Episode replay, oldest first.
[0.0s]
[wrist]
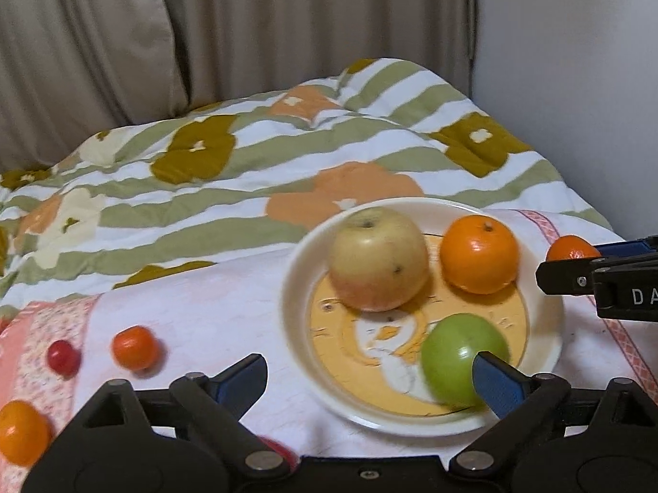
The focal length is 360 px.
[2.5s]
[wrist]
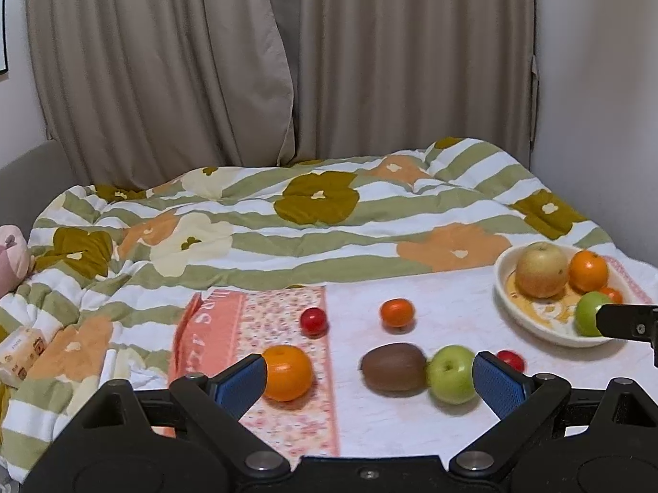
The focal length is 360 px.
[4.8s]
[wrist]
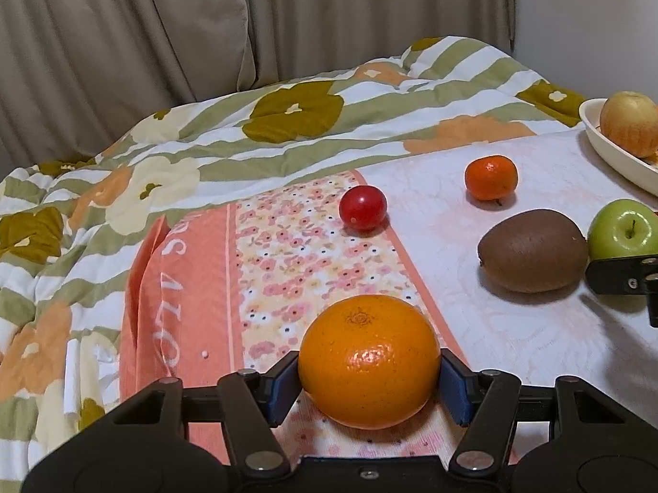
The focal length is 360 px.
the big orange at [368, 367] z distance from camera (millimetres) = 119
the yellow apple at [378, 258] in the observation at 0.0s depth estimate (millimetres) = 220
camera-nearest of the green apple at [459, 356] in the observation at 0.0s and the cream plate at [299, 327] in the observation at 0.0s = green apple
